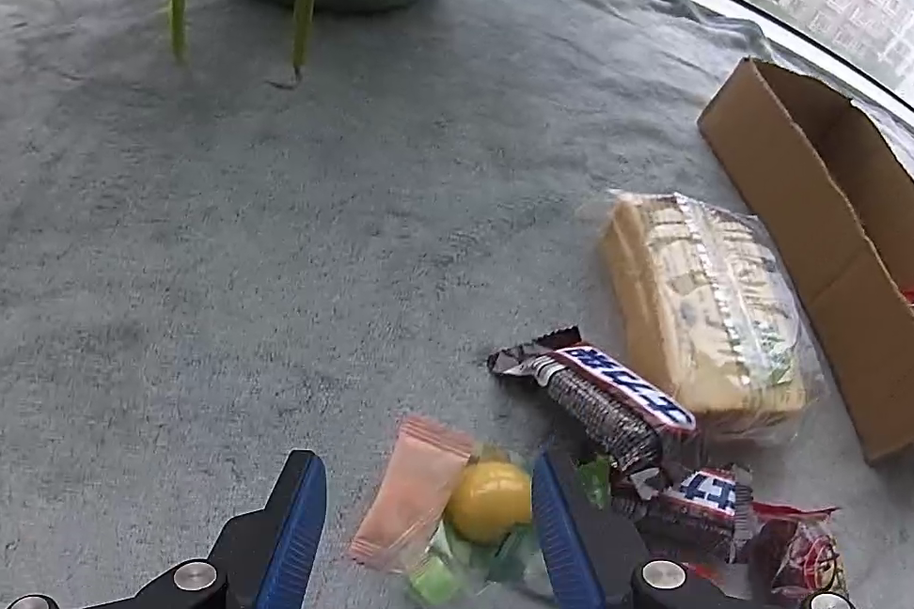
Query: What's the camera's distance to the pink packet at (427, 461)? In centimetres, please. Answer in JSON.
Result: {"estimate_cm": 17}
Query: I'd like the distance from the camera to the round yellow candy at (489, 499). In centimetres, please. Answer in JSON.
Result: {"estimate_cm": 16}
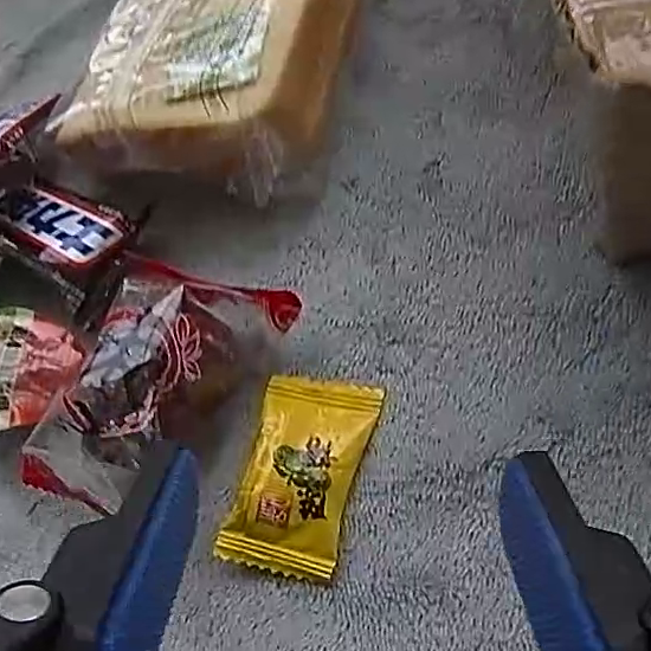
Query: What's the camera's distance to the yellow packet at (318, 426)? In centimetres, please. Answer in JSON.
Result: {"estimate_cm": 17}
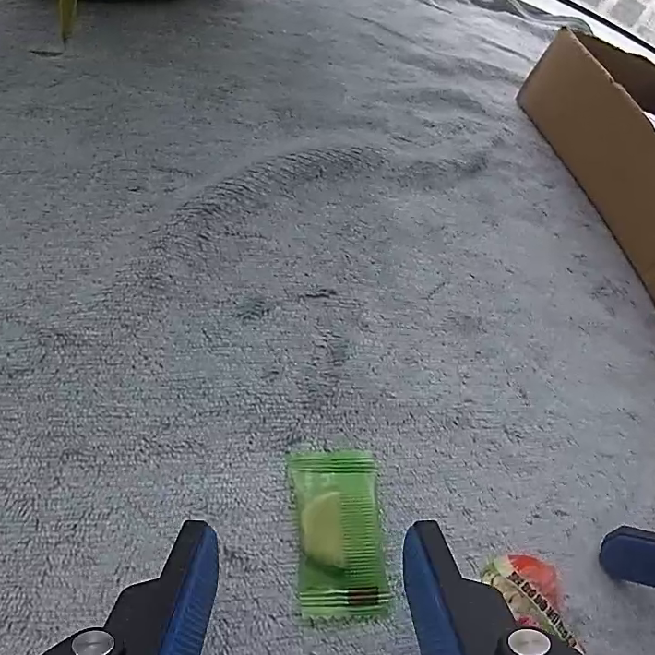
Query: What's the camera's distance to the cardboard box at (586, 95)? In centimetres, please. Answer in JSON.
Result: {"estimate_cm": 26}
